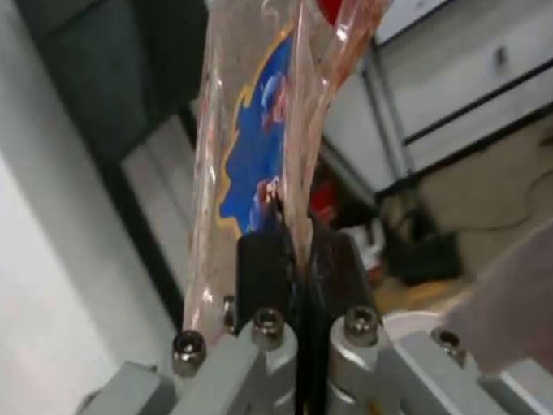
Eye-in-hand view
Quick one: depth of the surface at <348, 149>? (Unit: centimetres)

296.7cm.

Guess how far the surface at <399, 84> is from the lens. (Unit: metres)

2.782m.

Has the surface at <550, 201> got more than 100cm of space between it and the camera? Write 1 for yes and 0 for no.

1

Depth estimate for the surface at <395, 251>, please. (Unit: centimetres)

219.3cm.

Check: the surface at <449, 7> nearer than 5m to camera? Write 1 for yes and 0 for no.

1

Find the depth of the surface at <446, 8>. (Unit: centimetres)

260.1cm.

